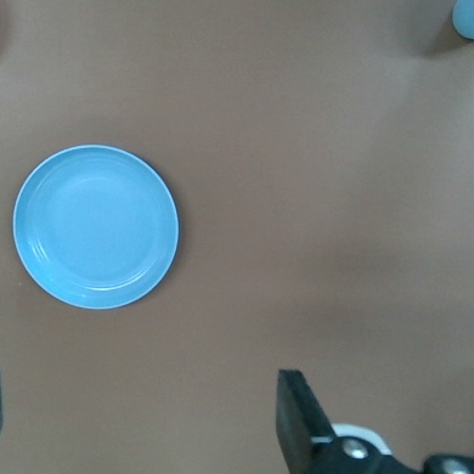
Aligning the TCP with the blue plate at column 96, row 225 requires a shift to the left.
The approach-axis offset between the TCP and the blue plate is 420 mm.
